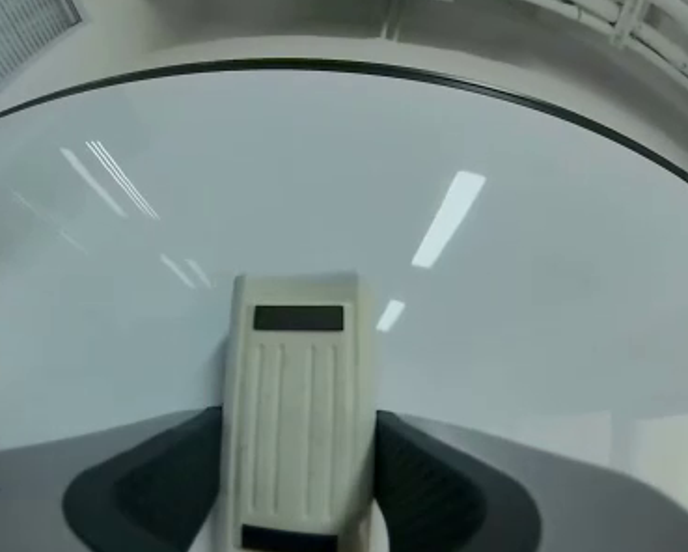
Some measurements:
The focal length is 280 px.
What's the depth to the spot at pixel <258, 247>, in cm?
14.9 cm from the camera.
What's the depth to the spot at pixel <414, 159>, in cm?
18.5 cm from the camera.
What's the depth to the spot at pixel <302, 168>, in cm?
17.6 cm from the camera.
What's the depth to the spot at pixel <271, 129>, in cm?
19.4 cm from the camera.
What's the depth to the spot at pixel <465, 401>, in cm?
12.1 cm from the camera.
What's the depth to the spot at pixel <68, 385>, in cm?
10.4 cm from the camera.
